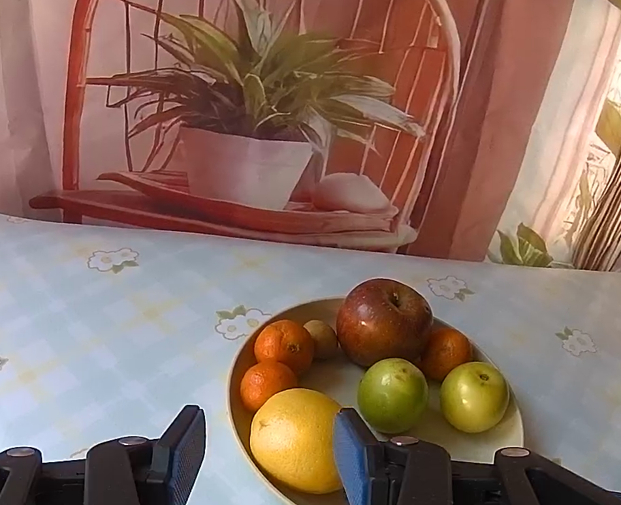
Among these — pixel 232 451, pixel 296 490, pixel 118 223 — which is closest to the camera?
pixel 296 490

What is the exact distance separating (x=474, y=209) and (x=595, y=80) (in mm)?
230

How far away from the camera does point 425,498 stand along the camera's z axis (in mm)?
78

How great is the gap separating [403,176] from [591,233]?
0.309 m

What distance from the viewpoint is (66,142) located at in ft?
1.693

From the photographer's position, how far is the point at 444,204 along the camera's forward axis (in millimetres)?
605

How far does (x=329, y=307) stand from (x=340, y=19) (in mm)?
283

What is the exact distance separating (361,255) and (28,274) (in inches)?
12.30

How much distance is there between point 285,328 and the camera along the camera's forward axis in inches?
12.85

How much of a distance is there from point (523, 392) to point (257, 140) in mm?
356

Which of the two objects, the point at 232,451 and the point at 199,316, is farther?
the point at 199,316

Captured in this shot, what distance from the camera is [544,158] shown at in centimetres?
57.9

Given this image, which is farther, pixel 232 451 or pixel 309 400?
pixel 232 451

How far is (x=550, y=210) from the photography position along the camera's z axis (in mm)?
624

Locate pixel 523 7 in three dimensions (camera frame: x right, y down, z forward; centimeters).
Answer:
(22.9, -26.2, 46.2)

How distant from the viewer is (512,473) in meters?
0.086

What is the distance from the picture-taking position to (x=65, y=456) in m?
0.258

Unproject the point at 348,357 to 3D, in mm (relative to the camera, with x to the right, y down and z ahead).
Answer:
(27, 74, 358)

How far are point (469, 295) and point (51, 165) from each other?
47.4 cm

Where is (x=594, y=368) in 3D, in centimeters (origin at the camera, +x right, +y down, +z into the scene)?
(26.0, 9.8, 40.2)

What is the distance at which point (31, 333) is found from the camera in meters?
0.334

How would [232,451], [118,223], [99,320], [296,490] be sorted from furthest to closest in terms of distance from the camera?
[118,223]
[99,320]
[232,451]
[296,490]

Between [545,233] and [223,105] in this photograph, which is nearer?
[223,105]
